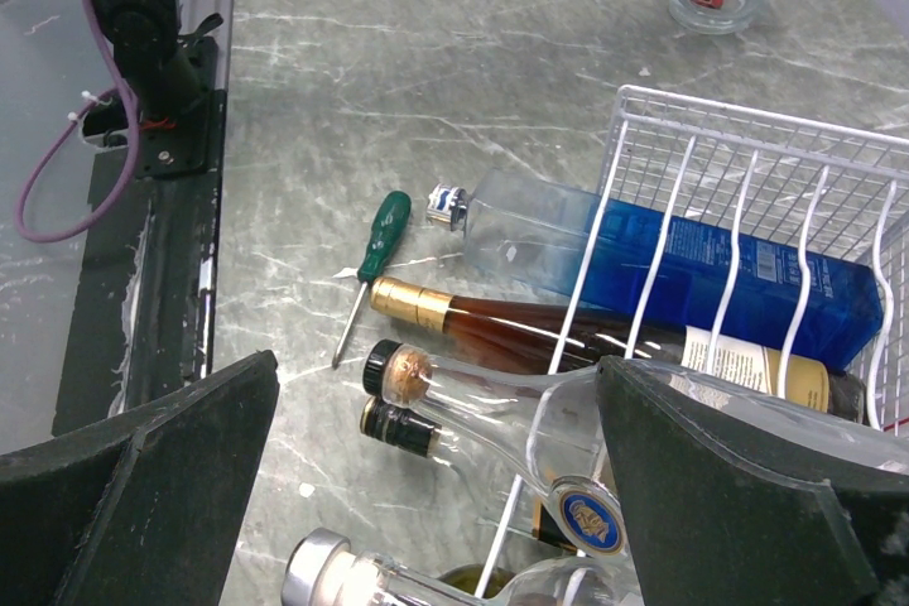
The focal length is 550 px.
Which has less clearance from the photo's top edge, the wine bottle at (505, 331) or the racked blue bottle at (524, 217)? Answer: the racked blue bottle
Do you disagree or agree: the gripper isn't to the left of the wine bottle at (505, 331) in the wrist camera image. Answer: disagree
Gripper yanks the wine bottle at (505, 331) sideways, camera view: which way does it go, left or right? Answer: left
